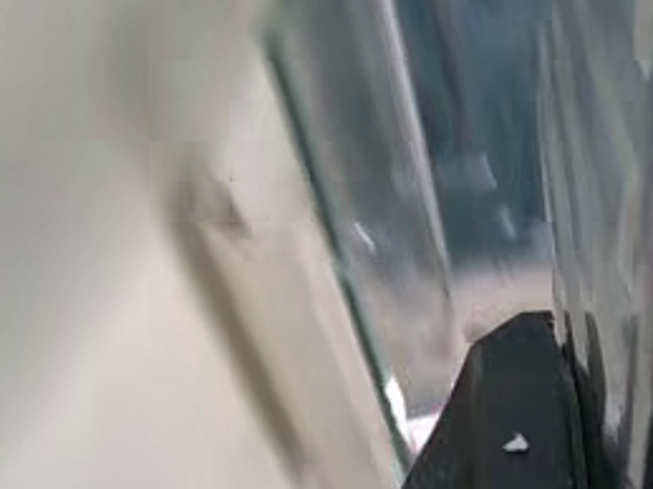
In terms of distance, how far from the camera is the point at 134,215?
227mm

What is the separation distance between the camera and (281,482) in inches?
12.14

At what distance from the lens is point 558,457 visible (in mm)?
67

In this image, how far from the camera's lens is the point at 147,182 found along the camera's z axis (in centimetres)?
23.5

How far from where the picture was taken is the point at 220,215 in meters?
0.27

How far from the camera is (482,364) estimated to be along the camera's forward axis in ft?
0.25

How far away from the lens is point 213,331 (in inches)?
10.46

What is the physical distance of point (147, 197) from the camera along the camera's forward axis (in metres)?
0.23
